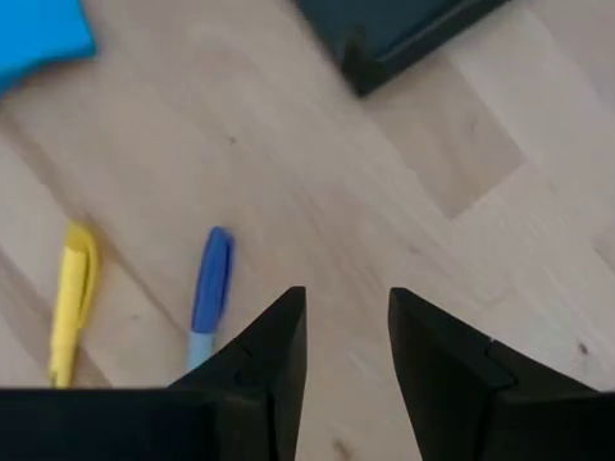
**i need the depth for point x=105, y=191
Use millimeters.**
214

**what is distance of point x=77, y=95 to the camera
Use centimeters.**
21.2

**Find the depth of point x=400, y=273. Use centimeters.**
21.1

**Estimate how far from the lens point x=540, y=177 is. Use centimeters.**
20.6

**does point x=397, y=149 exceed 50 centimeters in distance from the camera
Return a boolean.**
False

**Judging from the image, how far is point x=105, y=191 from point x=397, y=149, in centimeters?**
15.2

